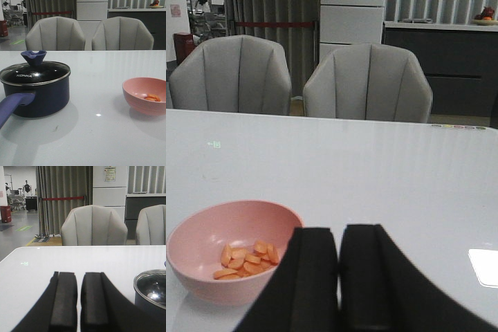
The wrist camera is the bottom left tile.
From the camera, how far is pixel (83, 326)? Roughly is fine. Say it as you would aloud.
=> eight centimetres
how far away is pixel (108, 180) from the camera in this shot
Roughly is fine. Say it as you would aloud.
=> three hundred five centimetres
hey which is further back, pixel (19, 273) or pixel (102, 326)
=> pixel (19, 273)
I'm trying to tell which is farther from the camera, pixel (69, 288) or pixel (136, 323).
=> pixel (69, 288)
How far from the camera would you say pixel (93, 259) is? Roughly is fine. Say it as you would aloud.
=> seventy-six centimetres
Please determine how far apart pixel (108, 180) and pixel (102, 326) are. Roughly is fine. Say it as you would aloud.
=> three hundred twenty-two centimetres
